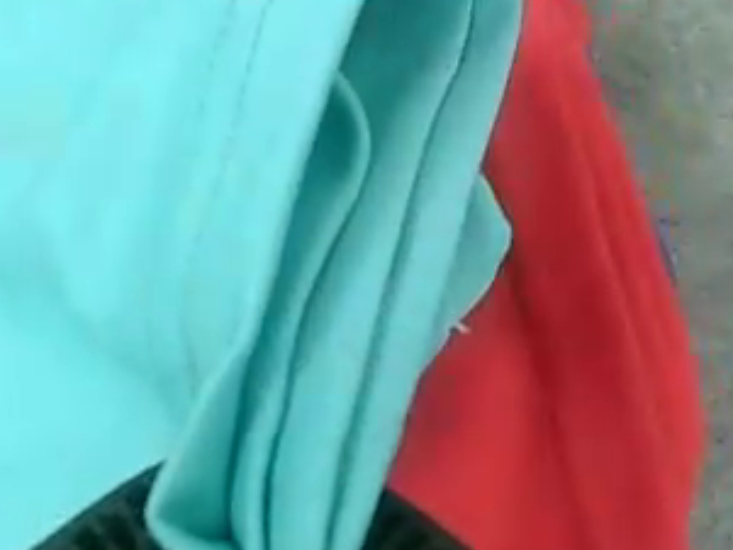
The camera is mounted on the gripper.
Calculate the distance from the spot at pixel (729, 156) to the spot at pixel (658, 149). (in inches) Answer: about 0.7 in
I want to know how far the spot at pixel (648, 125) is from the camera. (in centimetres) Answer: about 28.6 cm
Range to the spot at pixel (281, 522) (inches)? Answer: about 4.6 in
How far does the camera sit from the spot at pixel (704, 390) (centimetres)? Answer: about 27.9 cm
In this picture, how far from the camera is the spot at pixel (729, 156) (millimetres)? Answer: about 288 mm
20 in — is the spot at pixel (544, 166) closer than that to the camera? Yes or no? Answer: yes
